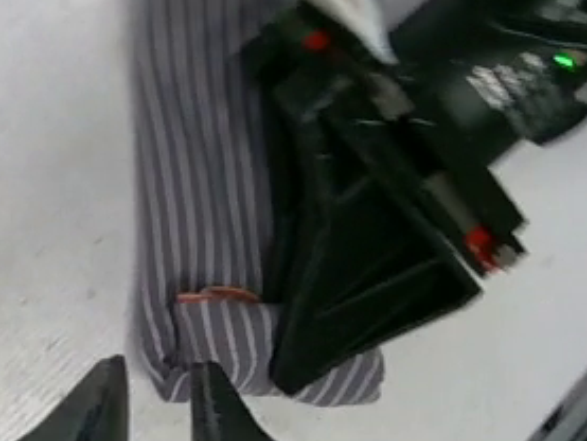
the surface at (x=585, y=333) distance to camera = 415 millimetres
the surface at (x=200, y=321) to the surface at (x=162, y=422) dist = 44 millimetres
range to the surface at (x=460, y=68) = 263 millimetres
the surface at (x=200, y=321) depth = 311 millimetres
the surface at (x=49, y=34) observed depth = 298 millimetres
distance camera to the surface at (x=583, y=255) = 413 millimetres
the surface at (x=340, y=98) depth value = 248 millimetres
